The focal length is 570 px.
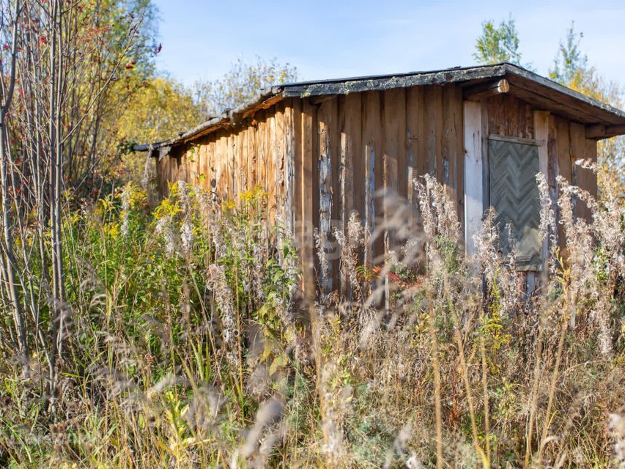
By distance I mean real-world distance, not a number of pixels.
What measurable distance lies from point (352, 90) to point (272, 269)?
1938mm

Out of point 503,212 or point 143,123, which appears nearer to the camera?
point 503,212

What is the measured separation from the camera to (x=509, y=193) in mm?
6867

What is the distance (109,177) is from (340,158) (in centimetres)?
507

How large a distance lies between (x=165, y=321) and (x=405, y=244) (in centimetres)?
287

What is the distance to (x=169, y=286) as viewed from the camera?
166 inches

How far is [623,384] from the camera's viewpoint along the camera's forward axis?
3396 mm

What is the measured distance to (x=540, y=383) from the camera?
9.90 feet

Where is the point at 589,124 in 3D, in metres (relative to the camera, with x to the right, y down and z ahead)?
(3.73, -1.48, 7.70)

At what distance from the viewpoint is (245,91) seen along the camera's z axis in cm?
2027

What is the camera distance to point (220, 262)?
4118 mm

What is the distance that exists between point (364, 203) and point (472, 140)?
5.32ft

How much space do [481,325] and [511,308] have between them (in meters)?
0.22

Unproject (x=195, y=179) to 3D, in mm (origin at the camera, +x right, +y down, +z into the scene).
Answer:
(-1710, -807, 8229)

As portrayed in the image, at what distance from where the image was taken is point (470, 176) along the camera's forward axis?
6486 mm

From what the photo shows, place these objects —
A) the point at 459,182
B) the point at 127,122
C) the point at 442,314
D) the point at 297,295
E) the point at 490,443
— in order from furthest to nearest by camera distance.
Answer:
the point at 127,122 > the point at 459,182 > the point at 297,295 > the point at 442,314 > the point at 490,443

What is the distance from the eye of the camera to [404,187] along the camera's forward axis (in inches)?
241

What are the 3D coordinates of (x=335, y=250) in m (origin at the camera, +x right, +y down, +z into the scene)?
(0.23, 0.17, 5.70)

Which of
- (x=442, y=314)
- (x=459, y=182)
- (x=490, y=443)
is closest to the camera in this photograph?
(x=490, y=443)

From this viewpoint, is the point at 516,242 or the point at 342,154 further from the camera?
the point at 516,242

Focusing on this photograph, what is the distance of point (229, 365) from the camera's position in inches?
125

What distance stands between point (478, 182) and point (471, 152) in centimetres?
35

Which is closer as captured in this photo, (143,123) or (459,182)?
(459,182)
